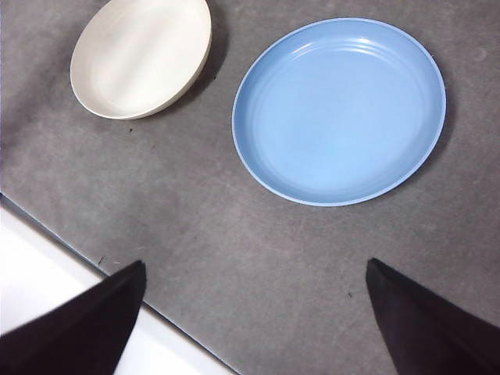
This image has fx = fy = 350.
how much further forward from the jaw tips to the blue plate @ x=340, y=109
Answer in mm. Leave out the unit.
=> 256
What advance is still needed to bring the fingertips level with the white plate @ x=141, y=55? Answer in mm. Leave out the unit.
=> 384
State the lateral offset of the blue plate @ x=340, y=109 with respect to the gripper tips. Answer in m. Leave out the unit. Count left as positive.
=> -0.085
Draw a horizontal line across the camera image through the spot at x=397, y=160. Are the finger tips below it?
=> yes
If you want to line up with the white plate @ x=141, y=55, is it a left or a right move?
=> left
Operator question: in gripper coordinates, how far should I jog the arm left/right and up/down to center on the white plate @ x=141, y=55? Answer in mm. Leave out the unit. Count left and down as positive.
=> (148, -65)
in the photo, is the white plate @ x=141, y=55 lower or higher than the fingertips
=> higher
